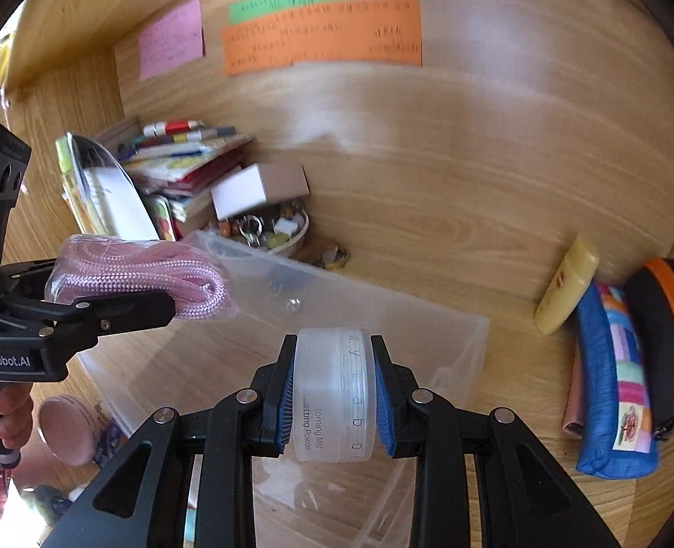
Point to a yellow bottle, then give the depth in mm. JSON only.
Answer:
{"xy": [568, 284], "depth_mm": 181}

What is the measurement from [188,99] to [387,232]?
0.305 metres

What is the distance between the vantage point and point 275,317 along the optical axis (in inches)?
9.97

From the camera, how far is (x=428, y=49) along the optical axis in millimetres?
158

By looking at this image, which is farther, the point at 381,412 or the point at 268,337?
the point at 268,337

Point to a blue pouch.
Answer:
(612, 382)

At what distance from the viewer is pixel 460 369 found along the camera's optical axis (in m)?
0.162

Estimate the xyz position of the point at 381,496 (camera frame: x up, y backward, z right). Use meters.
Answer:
(-0.144, -0.134, 0.030)

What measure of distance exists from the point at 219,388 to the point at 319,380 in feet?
0.470

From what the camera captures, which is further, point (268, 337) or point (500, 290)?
point (500, 290)

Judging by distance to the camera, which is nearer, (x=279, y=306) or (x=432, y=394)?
(x=432, y=394)

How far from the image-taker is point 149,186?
22.0 cm

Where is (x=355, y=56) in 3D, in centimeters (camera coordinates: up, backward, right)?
(18.8, -18.3, 1.7)

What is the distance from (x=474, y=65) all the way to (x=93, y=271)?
280mm

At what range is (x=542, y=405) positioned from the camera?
166 mm

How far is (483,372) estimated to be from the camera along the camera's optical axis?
201 mm

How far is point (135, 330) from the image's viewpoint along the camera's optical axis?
0.339 feet

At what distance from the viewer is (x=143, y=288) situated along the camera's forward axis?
0.109 metres

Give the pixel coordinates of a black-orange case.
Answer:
(666, 337)

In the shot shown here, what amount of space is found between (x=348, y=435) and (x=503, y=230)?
0.231 meters

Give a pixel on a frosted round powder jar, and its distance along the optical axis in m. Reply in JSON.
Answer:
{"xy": [336, 395], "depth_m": 0.094}
